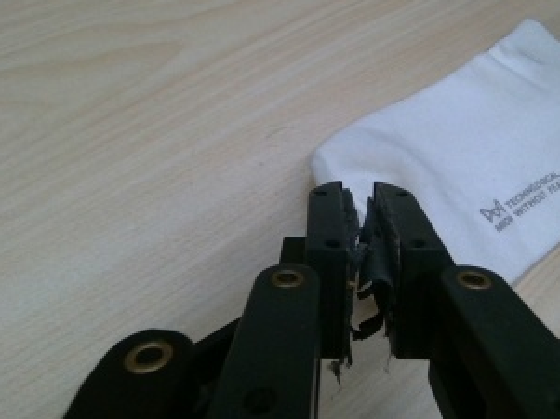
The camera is 13.2 cm above the table.
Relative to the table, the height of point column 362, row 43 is 0.0 cm.
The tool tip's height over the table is 2.9 cm.
